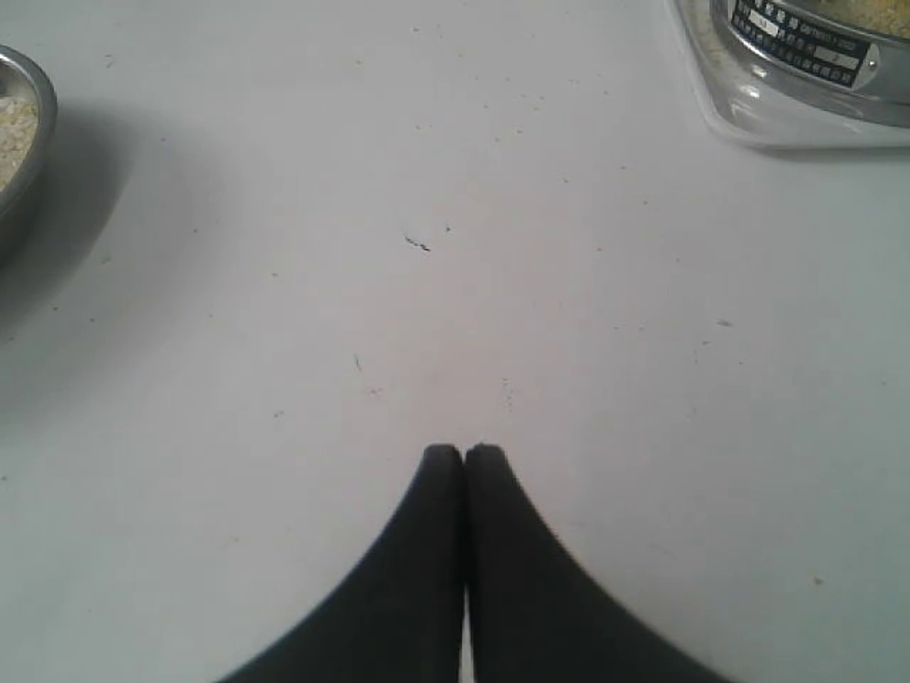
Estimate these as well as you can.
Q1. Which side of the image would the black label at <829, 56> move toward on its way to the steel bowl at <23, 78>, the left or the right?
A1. left

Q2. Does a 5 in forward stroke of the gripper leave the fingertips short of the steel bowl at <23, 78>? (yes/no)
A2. Yes

